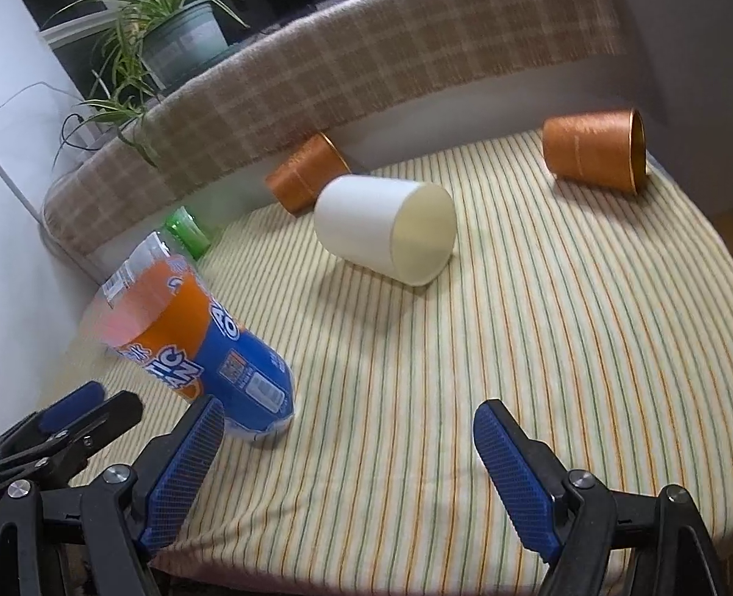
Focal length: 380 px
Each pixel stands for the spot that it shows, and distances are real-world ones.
[request] Give an estimate of the distance between pixel (x=547, y=363) and pixel (x=288, y=247). Roughly is fine.
[reply] 28 cm
[request] How far would I have to move to get from pixel (x=327, y=154) to pixel (x=139, y=384) in a straight line? Roughly is fine.
[reply] 32 cm
[request] Report the depth value at pixel (x=327, y=154). Roughly is fine.
[reply] 38 cm
